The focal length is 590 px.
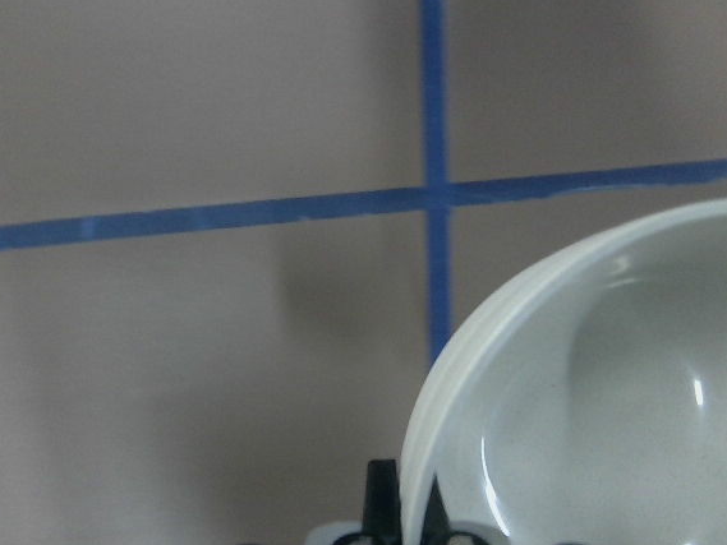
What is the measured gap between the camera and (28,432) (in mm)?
240

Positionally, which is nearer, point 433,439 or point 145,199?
point 433,439

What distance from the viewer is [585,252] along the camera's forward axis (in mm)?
150

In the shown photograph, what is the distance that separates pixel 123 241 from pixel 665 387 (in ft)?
0.677

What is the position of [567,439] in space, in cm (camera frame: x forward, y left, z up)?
(19.0, -6.5, -5.4)

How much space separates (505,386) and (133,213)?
160 mm

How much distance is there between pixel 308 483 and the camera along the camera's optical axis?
25.4 cm

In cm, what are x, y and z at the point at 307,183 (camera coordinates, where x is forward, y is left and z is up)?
(24.8, 2.4, 3.7)

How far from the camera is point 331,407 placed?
0.253 metres

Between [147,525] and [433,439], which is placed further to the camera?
[147,525]

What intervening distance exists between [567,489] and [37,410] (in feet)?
0.677

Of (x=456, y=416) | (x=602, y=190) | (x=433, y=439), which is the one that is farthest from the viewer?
(x=602, y=190)

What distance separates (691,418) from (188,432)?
0.189 m

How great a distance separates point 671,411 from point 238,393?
0.162m

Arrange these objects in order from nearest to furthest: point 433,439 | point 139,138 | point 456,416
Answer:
point 433,439
point 456,416
point 139,138

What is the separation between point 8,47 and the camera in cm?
23.1

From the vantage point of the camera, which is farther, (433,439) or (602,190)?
(602,190)

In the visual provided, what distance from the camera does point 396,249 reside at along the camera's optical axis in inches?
9.94

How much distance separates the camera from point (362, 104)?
0.249 meters

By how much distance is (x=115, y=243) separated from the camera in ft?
0.786

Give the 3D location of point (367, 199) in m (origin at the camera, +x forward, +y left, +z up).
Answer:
(0.251, -0.002, 0.031)

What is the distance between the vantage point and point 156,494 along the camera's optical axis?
24.8 cm

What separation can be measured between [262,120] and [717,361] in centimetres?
18.6
